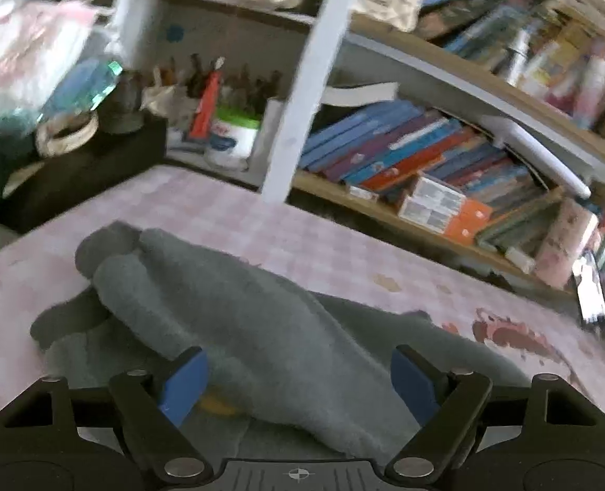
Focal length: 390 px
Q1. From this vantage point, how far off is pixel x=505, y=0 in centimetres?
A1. Roughly 52.3 cm from the viewpoint.

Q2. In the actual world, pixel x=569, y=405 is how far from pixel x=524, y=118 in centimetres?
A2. I get 73.3 cm.

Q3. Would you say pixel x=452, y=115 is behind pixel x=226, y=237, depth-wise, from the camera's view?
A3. yes

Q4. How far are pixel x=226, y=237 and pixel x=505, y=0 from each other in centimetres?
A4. 62.5 cm or so.

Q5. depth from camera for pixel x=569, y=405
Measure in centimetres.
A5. Roughly 7.2 cm from the viewpoint.

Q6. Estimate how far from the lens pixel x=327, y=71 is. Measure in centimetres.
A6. Approximately 54.4 cm.

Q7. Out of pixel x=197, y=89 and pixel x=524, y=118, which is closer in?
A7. Should be pixel x=524, y=118.

